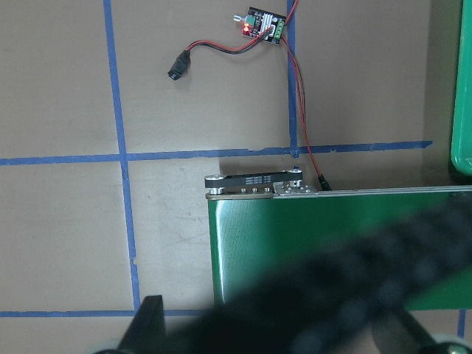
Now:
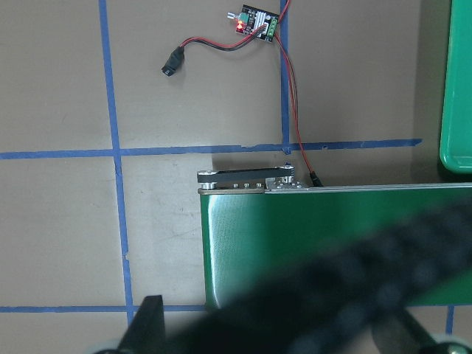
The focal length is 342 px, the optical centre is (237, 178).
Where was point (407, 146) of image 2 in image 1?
[417, 148]
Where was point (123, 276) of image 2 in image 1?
[131, 281]
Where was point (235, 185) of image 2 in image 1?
[243, 190]
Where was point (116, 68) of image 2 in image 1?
[122, 73]
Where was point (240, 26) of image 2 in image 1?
[246, 28]
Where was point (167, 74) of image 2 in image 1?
[173, 78]
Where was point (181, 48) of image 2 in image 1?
[187, 52]
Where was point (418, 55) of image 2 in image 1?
[428, 56]
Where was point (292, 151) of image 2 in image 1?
[300, 154]
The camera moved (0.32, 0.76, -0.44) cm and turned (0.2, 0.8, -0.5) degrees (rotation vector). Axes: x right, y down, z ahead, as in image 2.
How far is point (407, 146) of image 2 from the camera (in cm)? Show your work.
Same point in image 1: (417, 148)
Lens distortion: small
Corrected for the turn = (417, 148) rotated by (-0.2, -0.8, 0.5) degrees = (411, 151)
Disparity in y = 151 - 146 = 5 px, too small to triangulate
Estimated depth ~ 47.1 cm
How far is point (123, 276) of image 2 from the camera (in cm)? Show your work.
Same point in image 1: (131, 281)
Lens distortion: small
Corrected for the turn = (131, 281) rotated by (-0.2, -0.8, 0.5) degrees = (125, 282)
Disparity in y = 282 - 276 = 6 px, too small to triangulate
Estimated depth ~ 51.5 cm
